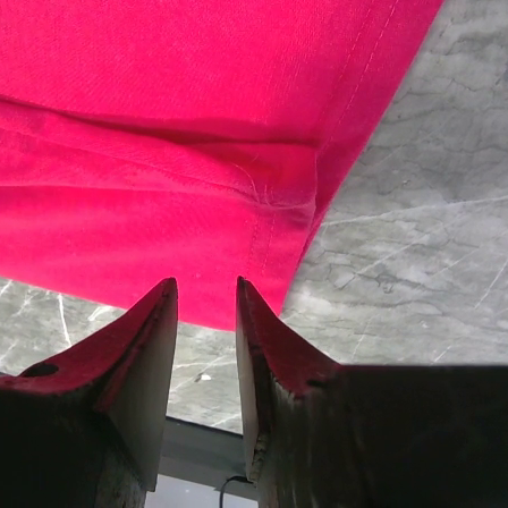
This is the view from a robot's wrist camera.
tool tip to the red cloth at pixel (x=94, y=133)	67 millimetres
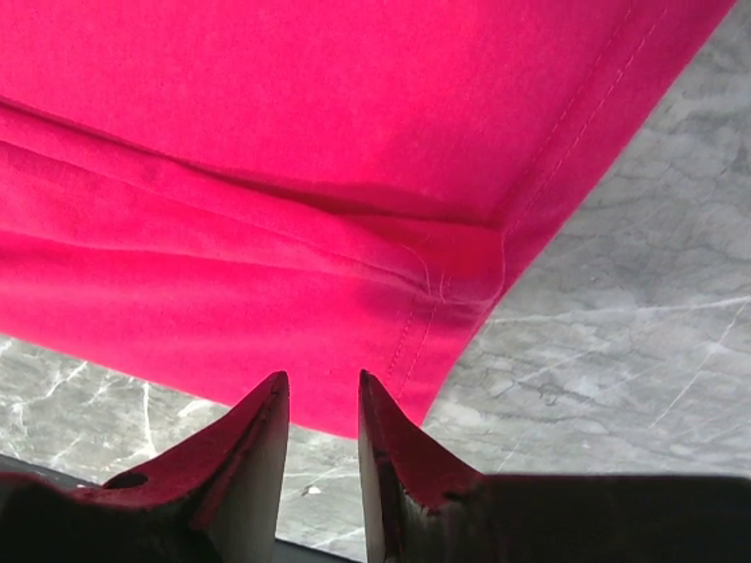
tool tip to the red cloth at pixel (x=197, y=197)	66 millimetres
